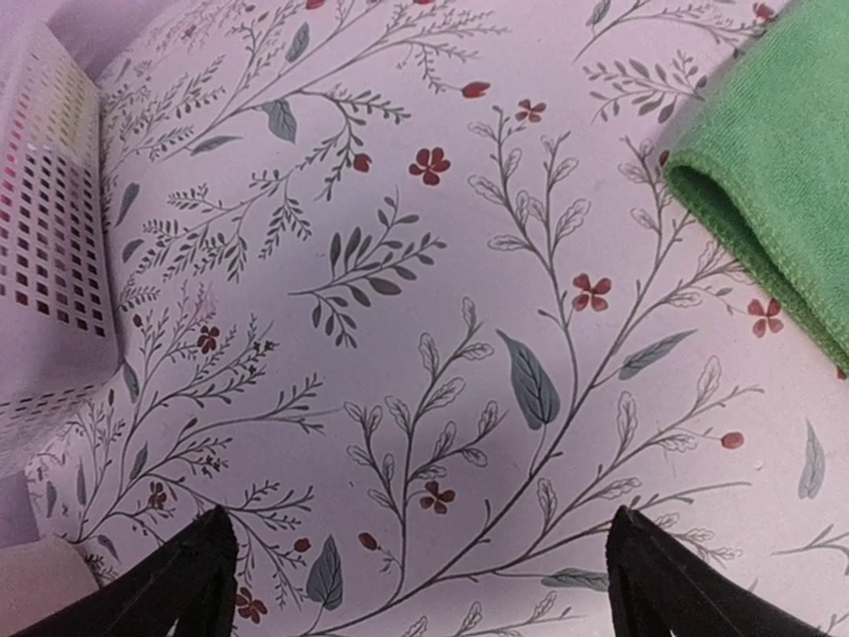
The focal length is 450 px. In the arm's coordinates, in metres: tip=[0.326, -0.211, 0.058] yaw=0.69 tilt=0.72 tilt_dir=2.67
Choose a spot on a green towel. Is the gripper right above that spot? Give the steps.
Green towel: at (759, 169)
Where the gripper would land: (475, 497)
Offset right in the image ≈ 0.104 m
Offset up in the image ≈ 0.099 m
Image right, in the arm's axes = (cos(yaw), sin(yaw)) = (cos(0.69), sin(0.69)) = (0.771, 0.637)
Image up, in the arm's axes = (-sin(yaw), cos(yaw)) = (-0.637, 0.771)
Move = offset right × image right + offset up × image up = 0.104 × (0.771, 0.637) + 0.099 × (-0.637, 0.771) = (0.017, 0.143) m
New position = tip + move = (0.326, -0.211) + (0.017, 0.143) = (0.343, -0.068) m
Distance to move = √(0.017² + 0.143²) = 0.144 m
Lined up (within 0.02 m)? 0.144 ≥ 0.02, so no
